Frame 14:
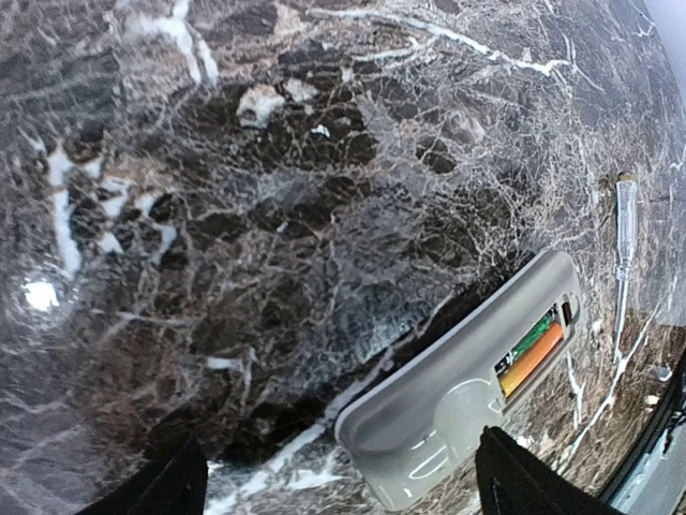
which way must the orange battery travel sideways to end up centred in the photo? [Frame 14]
left
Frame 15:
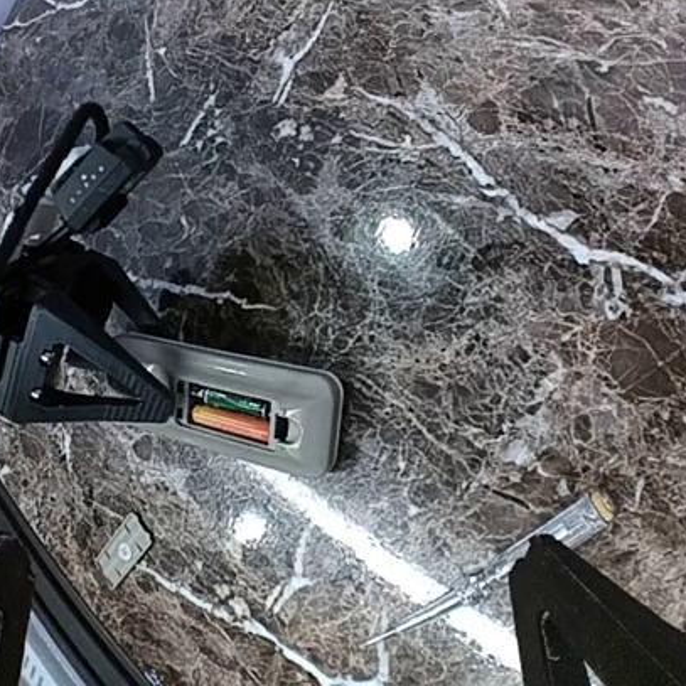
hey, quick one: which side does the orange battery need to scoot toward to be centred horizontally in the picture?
right
